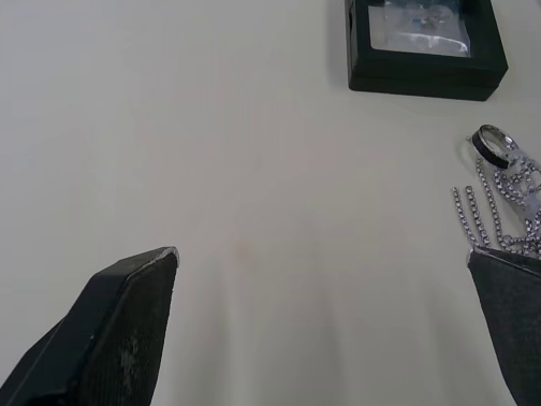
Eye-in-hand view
Tell me the distance between the camera and point <469, 231>. Measure in millimeters. Answer in JSON.
=> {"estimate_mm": 169}
closest to cam between point <433, 396> and point <284, 243>? Answer in JSON.
=> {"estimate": "point <433, 396>"}
I'd like the distance from the camera to point <296, 63>. Measure in millimeters. Answer in JSON.
=> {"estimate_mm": 213}
Where along the depth axis is point <287, 290>, counting from the camera? Measure in millimeters. Answer in JSON.
=> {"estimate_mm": 155}
distance from point <469, 231> to point <399, 354>? Measure in millimeters. Answer in JSON.
=> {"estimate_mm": 60}
